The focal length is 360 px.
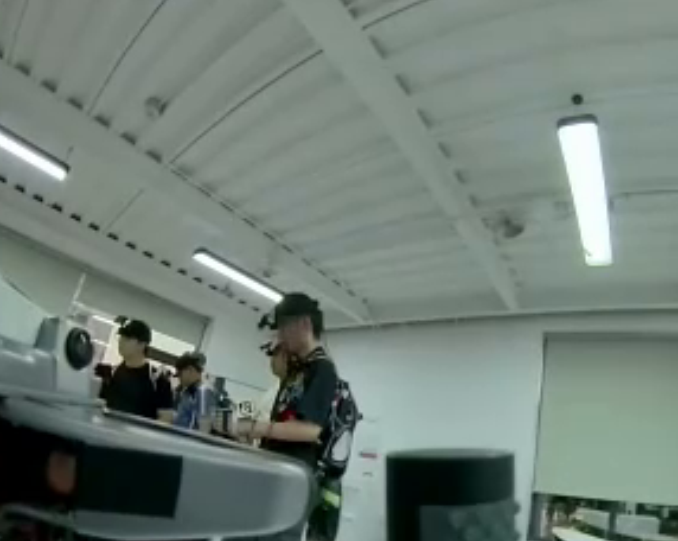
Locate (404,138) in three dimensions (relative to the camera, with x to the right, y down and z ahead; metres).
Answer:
(0.323, -0.728, 2.026)

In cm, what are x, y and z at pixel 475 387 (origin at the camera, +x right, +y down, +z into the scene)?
(133.3, 113.6, 327.3)

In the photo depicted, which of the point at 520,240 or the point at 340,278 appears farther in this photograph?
the point at 340,278

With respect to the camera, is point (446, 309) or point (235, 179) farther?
point (446, 309)

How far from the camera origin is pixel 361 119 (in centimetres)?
223.1

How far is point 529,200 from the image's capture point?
2.316 m

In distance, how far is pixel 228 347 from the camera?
509.3 cm

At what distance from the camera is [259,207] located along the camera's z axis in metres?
3.260

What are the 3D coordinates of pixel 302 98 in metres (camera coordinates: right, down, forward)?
(-0.241, -0.992, 2.207)

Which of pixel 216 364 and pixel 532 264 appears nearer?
pixel 532 264

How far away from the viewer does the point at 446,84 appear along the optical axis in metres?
1.853

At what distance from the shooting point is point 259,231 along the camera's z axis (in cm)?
356.3

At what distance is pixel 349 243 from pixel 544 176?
1.784 meters

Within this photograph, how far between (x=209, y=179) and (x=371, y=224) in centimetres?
132.0

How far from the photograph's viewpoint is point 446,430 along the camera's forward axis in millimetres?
3217

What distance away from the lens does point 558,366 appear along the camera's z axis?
288.8 centimetres

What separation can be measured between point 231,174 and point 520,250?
2.337 metres

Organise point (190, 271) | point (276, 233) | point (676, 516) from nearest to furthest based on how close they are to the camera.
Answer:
point (676, 516) < point (276, 233) < point (190, 271)

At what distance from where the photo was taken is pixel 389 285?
393.3 centimetres

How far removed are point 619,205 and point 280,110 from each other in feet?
7.294

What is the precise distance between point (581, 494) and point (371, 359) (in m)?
2.816

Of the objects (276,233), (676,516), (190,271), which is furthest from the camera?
(190,271)

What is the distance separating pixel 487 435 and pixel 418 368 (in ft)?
3.634
